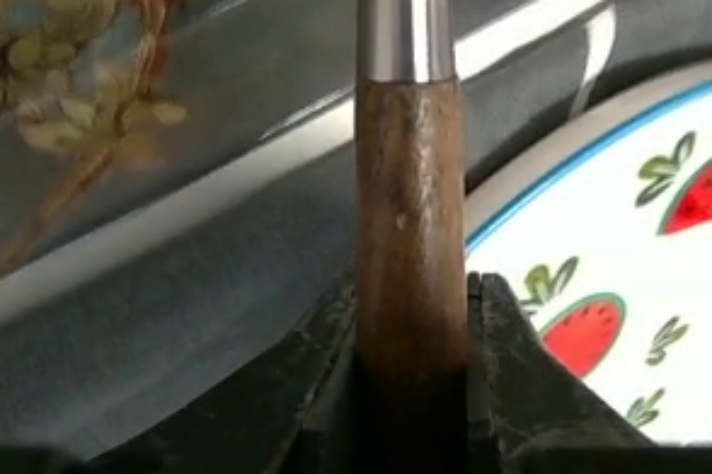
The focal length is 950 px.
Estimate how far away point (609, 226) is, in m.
0.223
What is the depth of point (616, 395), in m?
0.287
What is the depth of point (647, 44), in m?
0.192
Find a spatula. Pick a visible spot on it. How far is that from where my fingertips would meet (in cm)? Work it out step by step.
Where the fingertips would meet: pixel (426, 292), depth ≈ 14.9 cm
Spatula: pixel (408, 201), depth ≈ 10.1 cm
Forward = object depth − fingertip depth = 10.1 − 14.9 = -4.8 cm
Right of the fingertips ≈ 0.0 cm
Down from the fingertips ≈ -1.5 cm
Total distance = √(forward² + right² + down²) = √((-4.8)² + 0.0² + (-1.5)²) = 5.0 cm
